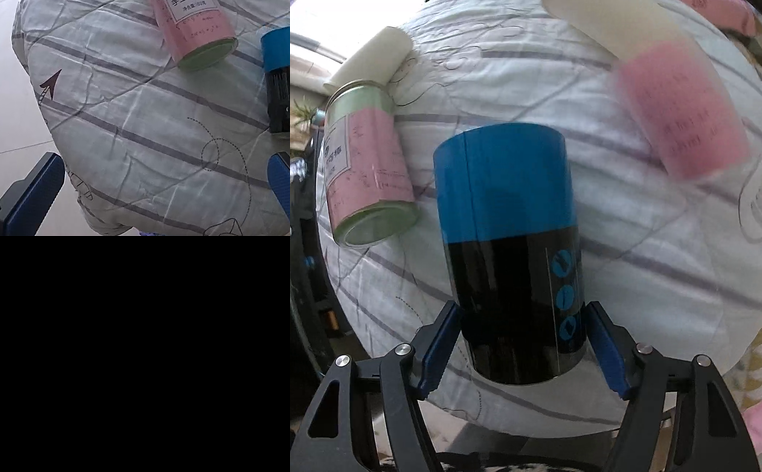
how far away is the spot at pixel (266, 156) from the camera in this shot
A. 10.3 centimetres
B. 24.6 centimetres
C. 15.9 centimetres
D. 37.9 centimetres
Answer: B
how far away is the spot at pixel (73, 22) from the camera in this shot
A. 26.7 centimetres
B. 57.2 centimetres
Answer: A
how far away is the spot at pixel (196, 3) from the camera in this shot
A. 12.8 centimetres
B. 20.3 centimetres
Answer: B
